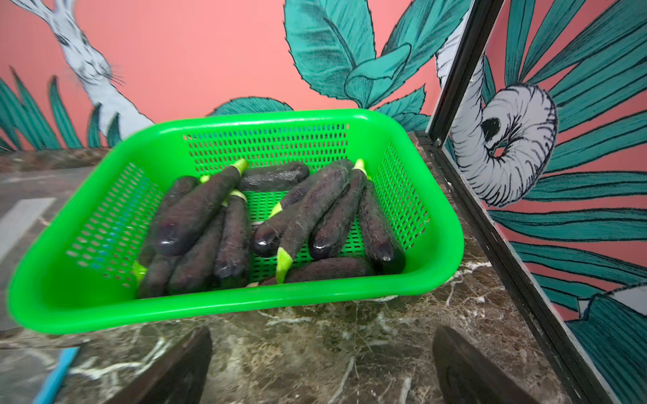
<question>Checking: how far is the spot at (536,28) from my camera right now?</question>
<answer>About 12.5 in.</answer>
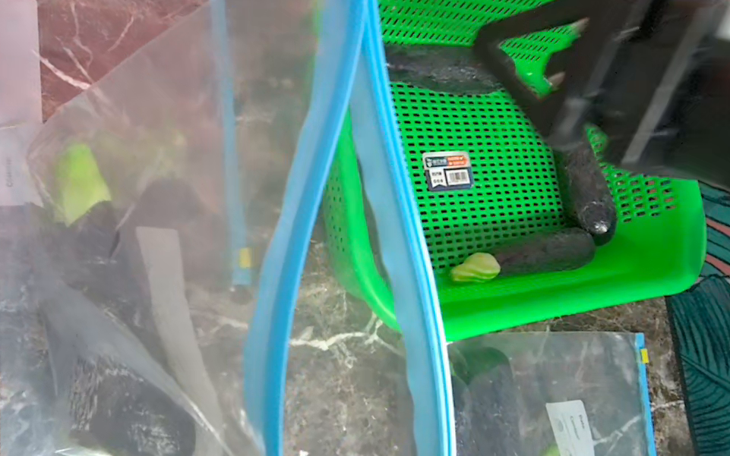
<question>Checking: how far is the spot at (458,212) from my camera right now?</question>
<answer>About 19.7 in.</answer>
